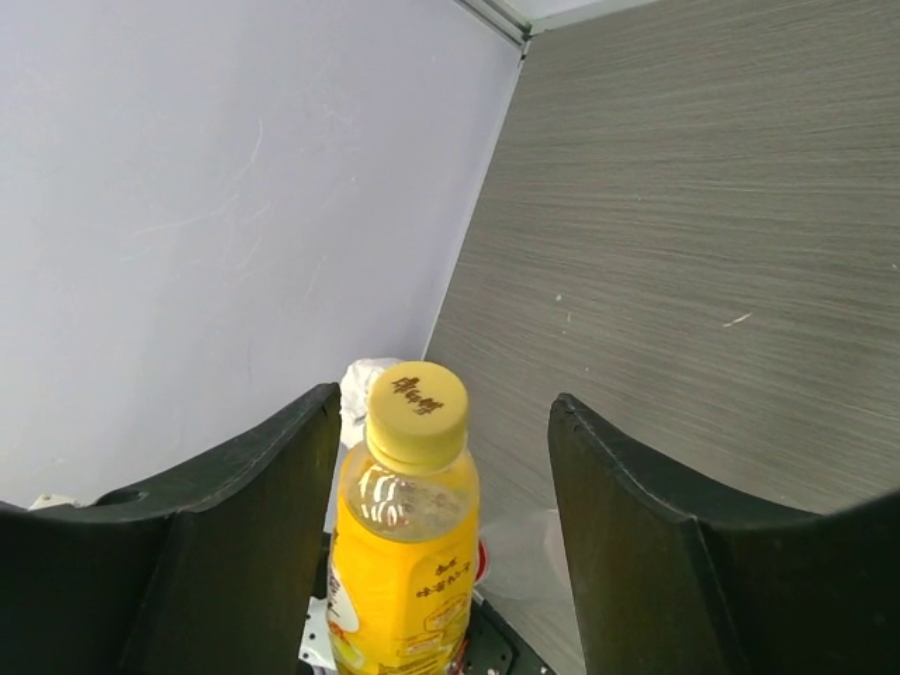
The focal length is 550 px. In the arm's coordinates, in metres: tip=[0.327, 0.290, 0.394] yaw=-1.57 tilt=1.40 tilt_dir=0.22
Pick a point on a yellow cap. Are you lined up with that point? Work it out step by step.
Yellow cap: at (418, 398)
Where the gripper would land if lowered vertically: (882, 510)
Error right in the picture: about -0.022 m
Error up in the picture: about 0.008 m
Picture right, in the arm's axes = (cos(yaw), sin(yaw)) = (cos(-1.57), sin(-1.57)) = (0.001, -1.000)
Picture up, in the arm's axes = (-sin(yaw), cos(yaw)) = (1.000, 0.001)
Move = error right * picture right + error up * picture up = -0.022 * (0.001, -1.000) + 0.008 * (1.000, 0.001) = (0.008, 0.022) m
Target = tip + move = (0.327, 0.290) + (0.008, 0.022) = (0.335, 0.312) m
Length of the move = sqrt(0.008^2 + 0.022^2) = 0.023 m
Lined up (within 0.02 m)? 0.023 >= 0.02, so no
